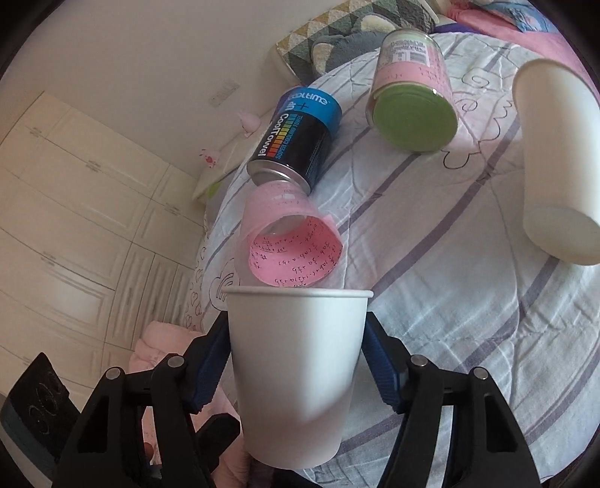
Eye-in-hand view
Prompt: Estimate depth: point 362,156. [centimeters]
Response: 18.7

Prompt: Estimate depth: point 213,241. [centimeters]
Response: 31.9

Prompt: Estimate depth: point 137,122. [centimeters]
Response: 126.1

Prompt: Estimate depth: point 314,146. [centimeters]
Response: 19.4

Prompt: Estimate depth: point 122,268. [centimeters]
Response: 137.4

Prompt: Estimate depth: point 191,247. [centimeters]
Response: 182.8

